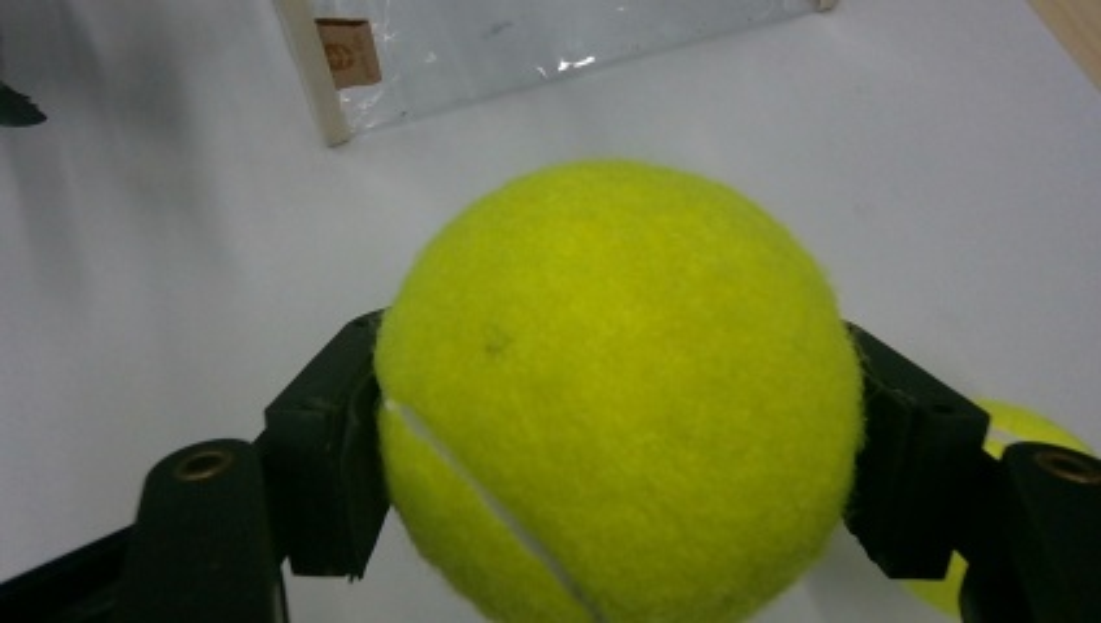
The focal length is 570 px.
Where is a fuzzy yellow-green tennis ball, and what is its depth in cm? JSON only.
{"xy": [616, 367], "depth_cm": 6.0}
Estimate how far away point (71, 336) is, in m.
0.209
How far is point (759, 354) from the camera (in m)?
0.062
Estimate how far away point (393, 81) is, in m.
0.251
